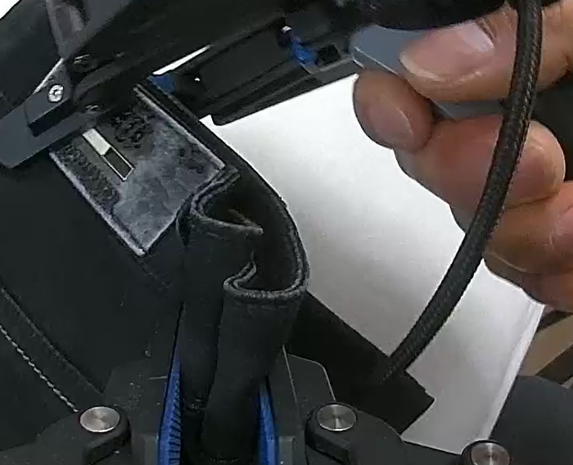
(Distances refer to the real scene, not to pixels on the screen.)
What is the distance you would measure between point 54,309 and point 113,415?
6.1cm

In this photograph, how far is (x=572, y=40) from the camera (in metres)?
0.097

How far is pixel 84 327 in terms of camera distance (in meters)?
0.123

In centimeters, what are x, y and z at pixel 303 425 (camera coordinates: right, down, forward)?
(0.3, 3.1, 7.9)

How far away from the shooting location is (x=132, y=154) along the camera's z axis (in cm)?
13.0

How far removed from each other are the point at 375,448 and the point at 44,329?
9.2 cm

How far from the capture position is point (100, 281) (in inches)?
4.95

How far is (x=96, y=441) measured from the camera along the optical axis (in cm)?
6.7

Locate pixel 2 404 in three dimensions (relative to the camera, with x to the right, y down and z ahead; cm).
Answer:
(-7.3, 4.7, 11.5)

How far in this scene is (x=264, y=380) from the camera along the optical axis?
9.0 cm

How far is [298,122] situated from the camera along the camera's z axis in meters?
0.313

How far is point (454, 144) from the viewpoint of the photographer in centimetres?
11.4

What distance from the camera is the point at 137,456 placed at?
69 mm

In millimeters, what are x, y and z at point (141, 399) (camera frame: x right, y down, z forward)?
(-24, 28, 81)
